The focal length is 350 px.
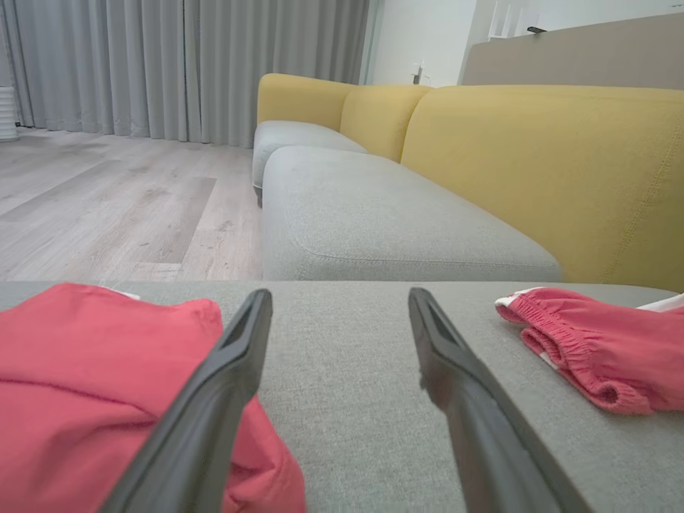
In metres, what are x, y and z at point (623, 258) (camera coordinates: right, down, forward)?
(0.534, 0.003, 0.653)

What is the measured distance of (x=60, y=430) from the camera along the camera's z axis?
11.6 centimetres

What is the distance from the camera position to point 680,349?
237 millimetres

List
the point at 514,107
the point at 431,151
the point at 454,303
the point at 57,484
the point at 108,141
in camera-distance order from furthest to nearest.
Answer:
the point at 108,141, the point at 431,151, the point at 514,107, the point at 454,303, the point at 57,484

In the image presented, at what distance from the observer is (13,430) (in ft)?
0.370

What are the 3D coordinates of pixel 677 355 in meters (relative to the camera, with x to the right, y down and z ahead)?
(0.234, 0.069, 0.232)

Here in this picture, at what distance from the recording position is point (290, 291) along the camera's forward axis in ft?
1.160

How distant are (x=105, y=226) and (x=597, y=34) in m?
1.774

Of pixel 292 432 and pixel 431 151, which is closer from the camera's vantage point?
pixel 292 432

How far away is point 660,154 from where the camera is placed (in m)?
0.593

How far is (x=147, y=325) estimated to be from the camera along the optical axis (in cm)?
18.5

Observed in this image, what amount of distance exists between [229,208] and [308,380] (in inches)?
62.24

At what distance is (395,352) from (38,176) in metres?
2.232

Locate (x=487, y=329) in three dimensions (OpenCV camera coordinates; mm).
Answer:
(136, 68, 322)

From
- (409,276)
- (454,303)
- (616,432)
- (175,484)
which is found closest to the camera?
(175,484)

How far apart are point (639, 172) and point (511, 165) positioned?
32.1 centimetres

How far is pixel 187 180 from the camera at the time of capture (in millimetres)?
2029

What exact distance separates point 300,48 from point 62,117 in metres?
2.135

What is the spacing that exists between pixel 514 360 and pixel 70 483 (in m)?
0.290

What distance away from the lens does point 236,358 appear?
83 millimetres

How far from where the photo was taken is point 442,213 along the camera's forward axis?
74.5cm

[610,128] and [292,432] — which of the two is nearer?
[292,432]
